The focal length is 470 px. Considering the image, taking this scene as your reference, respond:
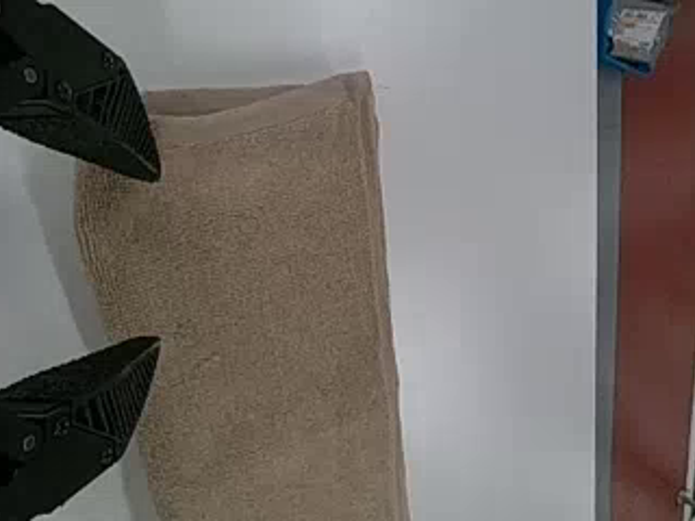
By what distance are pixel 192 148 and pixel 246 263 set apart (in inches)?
2.58

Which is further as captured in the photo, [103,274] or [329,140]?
[329,140]

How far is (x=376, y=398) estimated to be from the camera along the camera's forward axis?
31.7cm

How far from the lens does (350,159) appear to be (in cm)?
27.4

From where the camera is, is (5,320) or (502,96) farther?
(502,96)

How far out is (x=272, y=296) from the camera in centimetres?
26.4

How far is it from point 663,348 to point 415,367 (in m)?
2.608

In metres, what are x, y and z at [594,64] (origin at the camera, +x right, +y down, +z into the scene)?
(0.200, -0.160, 0.385)

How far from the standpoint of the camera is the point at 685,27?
2.019 m

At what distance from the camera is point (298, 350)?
279mm

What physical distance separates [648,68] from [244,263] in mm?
1968

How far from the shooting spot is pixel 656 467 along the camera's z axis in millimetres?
2618

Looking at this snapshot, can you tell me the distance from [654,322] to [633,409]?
441 millimetres

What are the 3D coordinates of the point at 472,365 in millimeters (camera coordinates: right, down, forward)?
(98, 83, 374)

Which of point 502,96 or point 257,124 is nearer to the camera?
point 257,124

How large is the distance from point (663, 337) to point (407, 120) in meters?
2.645

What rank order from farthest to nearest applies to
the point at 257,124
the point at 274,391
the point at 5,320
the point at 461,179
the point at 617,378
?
1. the point at 617,378
2. the point at 461,179
3. the point at 274,391
4. the point at 257,124
5. the point at 5,320

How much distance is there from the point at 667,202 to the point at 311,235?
2430mm

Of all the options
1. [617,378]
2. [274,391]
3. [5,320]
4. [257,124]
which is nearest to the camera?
[5,320]

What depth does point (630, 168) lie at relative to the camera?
1959 mm

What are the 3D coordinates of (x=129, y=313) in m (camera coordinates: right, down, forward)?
(-0.105, 0.026, 0.222)

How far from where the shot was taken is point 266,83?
0.243 metres

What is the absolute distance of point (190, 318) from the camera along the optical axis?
0.240 metres
